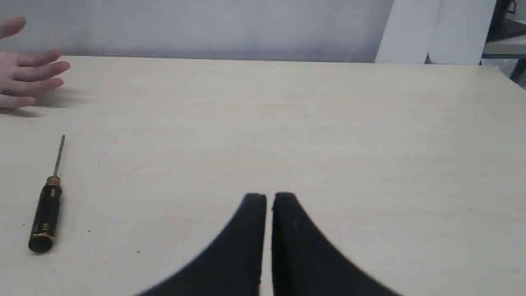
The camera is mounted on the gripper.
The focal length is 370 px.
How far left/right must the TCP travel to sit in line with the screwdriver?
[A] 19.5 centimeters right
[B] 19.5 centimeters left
B
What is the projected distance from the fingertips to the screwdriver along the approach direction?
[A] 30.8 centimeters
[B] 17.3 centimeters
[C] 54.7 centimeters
B
